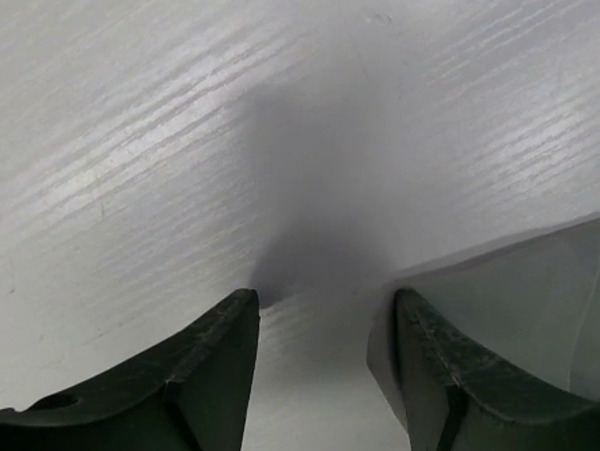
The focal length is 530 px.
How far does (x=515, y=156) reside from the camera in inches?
5.18

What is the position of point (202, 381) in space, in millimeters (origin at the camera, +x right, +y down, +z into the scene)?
(-17, 28, 95)

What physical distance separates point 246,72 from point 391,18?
0.036m

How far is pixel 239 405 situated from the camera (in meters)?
0.125

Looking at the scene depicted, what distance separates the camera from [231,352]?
4.59 inches

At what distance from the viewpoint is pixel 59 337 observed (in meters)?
0.162

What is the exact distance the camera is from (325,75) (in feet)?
0.421

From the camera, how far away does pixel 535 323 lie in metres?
0.147

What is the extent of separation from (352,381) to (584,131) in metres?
0.096

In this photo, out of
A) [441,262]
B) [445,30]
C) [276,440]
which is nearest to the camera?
[445,30]

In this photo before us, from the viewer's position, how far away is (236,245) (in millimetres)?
146

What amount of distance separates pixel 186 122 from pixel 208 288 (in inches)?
1.82

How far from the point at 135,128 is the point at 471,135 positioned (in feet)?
0.276

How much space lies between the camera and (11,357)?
166mm

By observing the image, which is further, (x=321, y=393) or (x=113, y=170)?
(x=321, y=393)

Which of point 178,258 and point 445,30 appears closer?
point 445,30

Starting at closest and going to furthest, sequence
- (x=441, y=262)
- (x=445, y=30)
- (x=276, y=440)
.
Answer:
(x=445, y=30) → (x=441, y=262) → (x=276, y=440)

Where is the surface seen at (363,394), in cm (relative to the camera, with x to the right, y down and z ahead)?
(2.0, 5.2, 16.2)

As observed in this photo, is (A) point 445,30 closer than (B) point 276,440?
Yes

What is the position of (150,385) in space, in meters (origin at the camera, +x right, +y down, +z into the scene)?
(-0.023, 0.024, 0.083)

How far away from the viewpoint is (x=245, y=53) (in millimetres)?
128

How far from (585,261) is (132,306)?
0.419ft

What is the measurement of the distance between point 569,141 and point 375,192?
51mm
